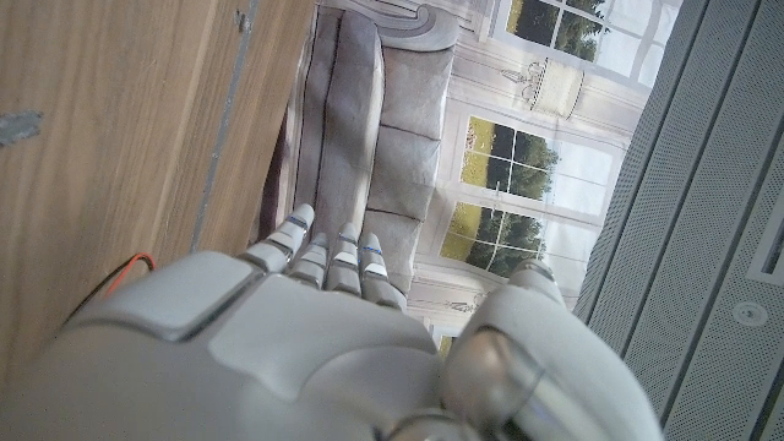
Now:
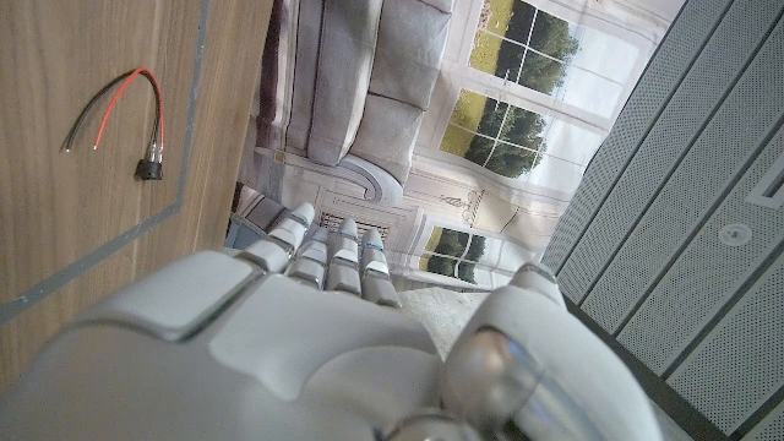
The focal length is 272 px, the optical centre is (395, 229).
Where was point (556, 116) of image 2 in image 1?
[550, 218]
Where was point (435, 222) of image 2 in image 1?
[443, 331]
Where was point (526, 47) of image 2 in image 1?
[511, 161]
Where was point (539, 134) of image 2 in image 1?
[537, 235]
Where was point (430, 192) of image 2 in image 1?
[435, 300]
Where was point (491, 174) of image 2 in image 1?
[495, 277]
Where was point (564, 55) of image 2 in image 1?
[546, 165]
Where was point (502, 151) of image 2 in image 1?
[504, 254]
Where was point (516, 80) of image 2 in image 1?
[507, 190]
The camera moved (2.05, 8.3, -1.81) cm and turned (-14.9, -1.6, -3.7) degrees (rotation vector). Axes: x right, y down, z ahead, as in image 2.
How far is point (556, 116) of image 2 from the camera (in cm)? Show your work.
Same point in image 1: (550, 218)
Lens distortion: small, but non-square pixels can throw off triangulation
Depth by eye ≈ 67.5 cm
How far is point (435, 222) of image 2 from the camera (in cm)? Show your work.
Same point in image 1: (443, 331)
Lens distortion: small, but non-square pixels can throw off triangulation
Depth by eye ≈ 77.1 cm
